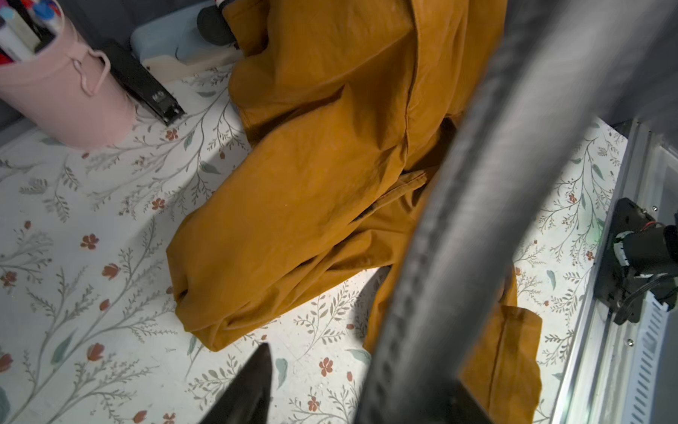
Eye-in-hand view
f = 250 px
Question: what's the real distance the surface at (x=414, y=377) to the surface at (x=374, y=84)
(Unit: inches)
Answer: Approximately 8.9 inches.

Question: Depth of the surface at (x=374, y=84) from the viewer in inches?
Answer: The camera is 9.2 inches from the surface at (x=374, y=84).

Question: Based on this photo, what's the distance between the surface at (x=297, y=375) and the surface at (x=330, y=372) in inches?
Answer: Around 1.5 inches, point to point.

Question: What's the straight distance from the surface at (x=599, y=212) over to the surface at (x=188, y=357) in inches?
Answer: roughly 25.7 inches

